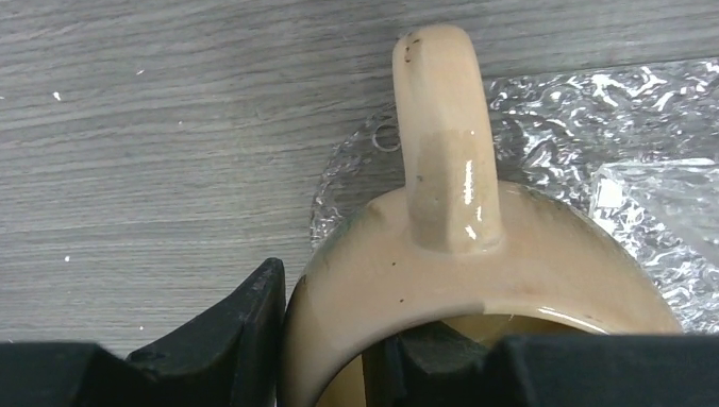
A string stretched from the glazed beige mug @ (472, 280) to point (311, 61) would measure 0.100 m.
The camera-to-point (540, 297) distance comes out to 0.082 m.
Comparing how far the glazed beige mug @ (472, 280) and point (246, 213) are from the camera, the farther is point (246, 213).
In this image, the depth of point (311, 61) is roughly 0.155 m.
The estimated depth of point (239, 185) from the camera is 0.175 m.
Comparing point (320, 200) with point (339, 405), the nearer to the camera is point (339, 405).
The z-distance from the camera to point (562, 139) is 0.159 m.
